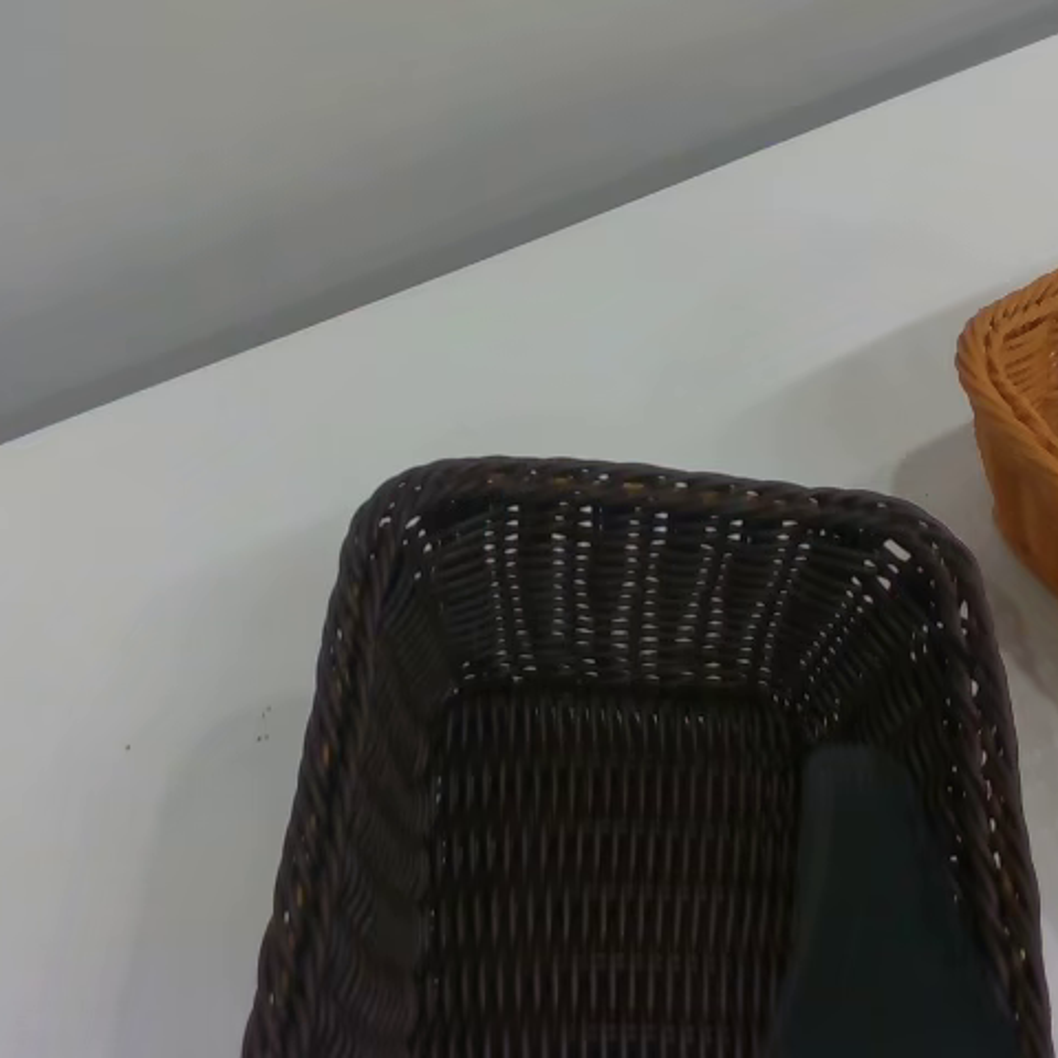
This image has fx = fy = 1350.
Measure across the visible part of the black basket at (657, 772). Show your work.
Actual size ~ 20.6 cm
Opposite edges: (303, 757), (1017, 757)
Apparent size = 1017 - 303 = 714 px
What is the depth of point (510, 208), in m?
0.731
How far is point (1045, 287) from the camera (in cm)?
52.0
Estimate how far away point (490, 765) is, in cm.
48.7
